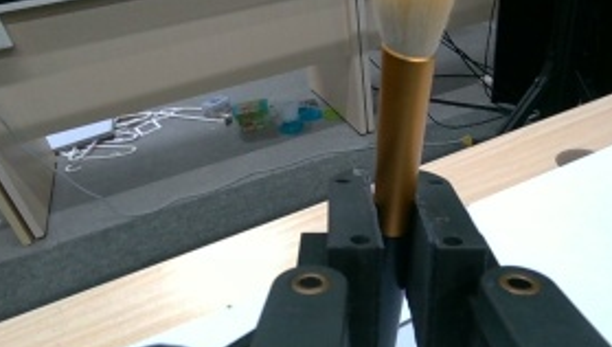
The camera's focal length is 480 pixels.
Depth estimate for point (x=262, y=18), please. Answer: I'd estimate 1.42 meters.
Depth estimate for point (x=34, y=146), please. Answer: I'd estimate 1.73 meters.
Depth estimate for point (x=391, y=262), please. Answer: I'd estimate 0.10 meters.
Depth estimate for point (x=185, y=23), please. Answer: I'd estimate 1.36 meters.
